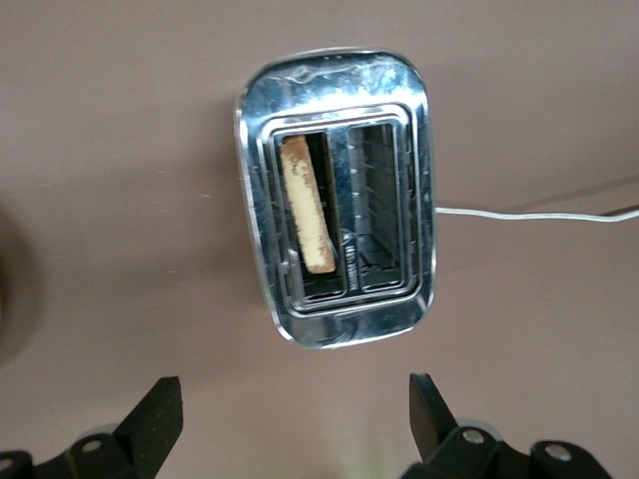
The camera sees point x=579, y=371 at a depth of 24.9 in.
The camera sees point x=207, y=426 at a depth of 22.5 in.
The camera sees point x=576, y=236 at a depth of 21.8 in.
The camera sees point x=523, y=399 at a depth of 25.1 in.
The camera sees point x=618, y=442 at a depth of 27.4 in.
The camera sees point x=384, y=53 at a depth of 11.2 in.
